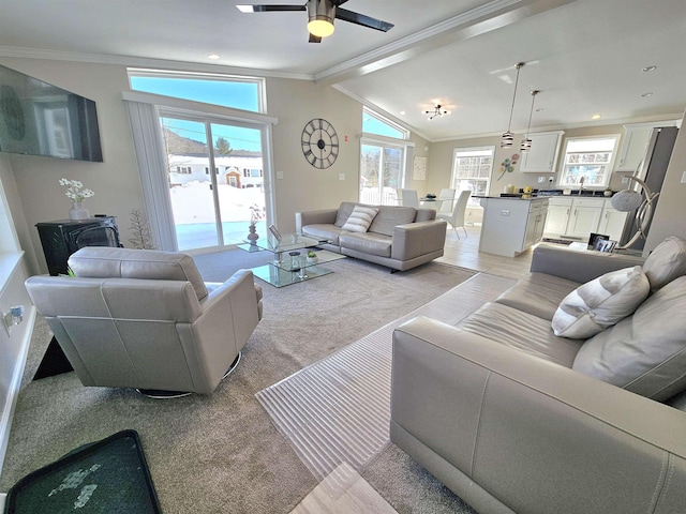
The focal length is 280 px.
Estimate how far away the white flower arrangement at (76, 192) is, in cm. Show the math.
Edges: (60, 178), (87, 199)
Actual span ~ 36.8 cm
Span in the image = sqrt((87 - 60)**2 + (199 - 178)**2) = 34 px
Distance from the camera = focal length * actual span / span in the image = 280 * 36.8 / 34 = 303.1 cm
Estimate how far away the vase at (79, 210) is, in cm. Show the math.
Edges: (68, 214), (89, 214)
Actual span ~ 22.0 cm
Span in the image = 89 - 68 = 21 px
Distance from the camera = focal length * actual span / span in the image = 280 * 22.0 / 21 = 293.3 cm
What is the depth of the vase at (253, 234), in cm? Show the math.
Edges: (255, 224), (251, 245)
Actual span ~ 25.0 cm
Span in the image = sqrt((255 - 251)**2 + (245 - 224)**2) = 21 px
Distance from the camera = focal length * actual span / span in the image = 280 * 25.0 / 21 = 333.3 cm
